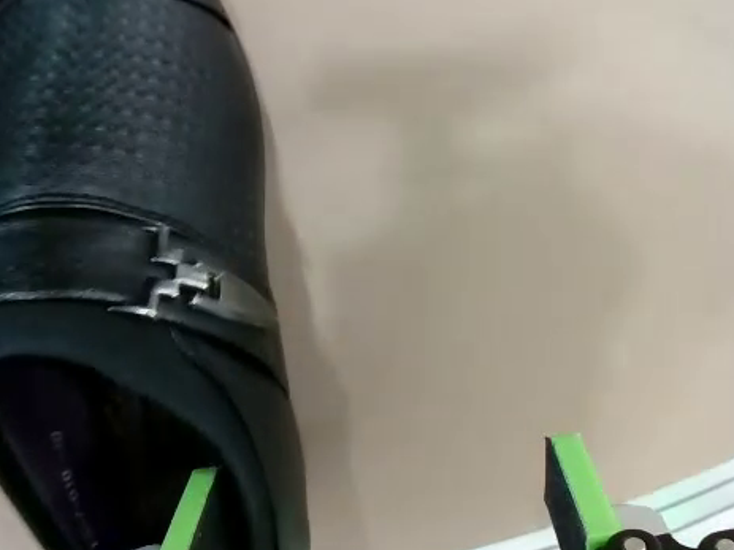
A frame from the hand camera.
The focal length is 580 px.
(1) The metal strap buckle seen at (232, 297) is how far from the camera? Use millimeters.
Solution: It's 131 mm away.
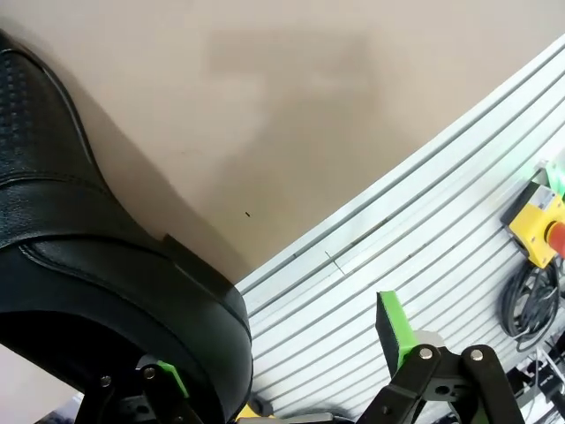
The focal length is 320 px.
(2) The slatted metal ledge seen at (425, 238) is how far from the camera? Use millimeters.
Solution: It's 350 mm away.
